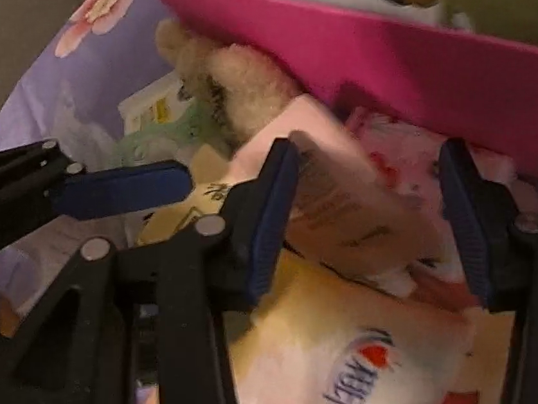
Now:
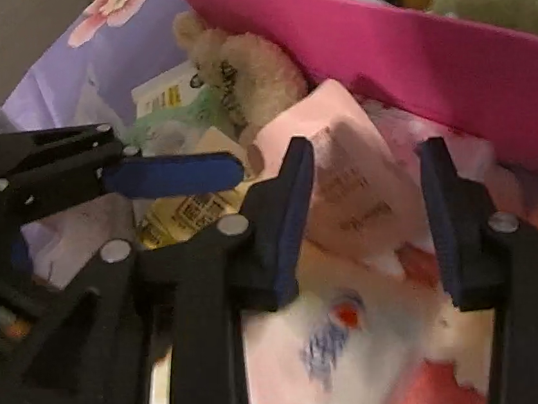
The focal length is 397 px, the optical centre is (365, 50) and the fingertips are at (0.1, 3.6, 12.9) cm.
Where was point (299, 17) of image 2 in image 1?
[290, 27]
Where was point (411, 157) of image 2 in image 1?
[422, 177]
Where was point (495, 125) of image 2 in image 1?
[515, 141]
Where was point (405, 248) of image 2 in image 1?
[413, 265]
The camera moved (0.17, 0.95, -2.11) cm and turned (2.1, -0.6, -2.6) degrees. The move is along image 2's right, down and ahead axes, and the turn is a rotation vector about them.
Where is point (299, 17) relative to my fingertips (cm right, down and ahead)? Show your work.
Same point in image 1: (290, 27)
Lens distortion: small
With the camera's turn undone = (290, 27) rotated by (-2.1, 0.6, 2.6) degrees = (295, 38)
Parallax in y = 38 - 17 = 21 px
Pixels from centre = 38 - 50 = -12 px
Depth = (focal length * move down - pixels from centre * move ahead) / parallax = (397 * 0.95 - (-12) * (-2.11)) / 21 = (377.15 - 25.32) / 21 = 351.83 / 21 = 16.8 cm
Right of the camera = (x - centre x) * depth / focal length = (299 - 365) * 16.8 / 397 = -2.8 cm
Down from the camera = (y - centre y) * depth / focal length = (17 - 50) * 16.8 / 397 = -1.4 cm
From the fingertips = (right, down, depth) - fingertips = (-2.8, -1.4, 16.8) - (0.1, 3.6, 12.9) = (-2.9, -5.0, 3.9) cm
Between the fingers? no
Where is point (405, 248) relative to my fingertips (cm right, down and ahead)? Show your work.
Same point in image 1: (413, 265)
Lens distortion: too large to triangulate
Estimated depth ~ 15.0 cm
Right of the camera ~ 1.7 cm
Down from the camera ~ 8.3 cm
From the fingertips = (right, down, depth) - fingertips = (1.7, 8.3, 15.0) - (0.1, 3.6, 12.9) = (1.6, 4.7, 2.1) cm
Between the fingers? no
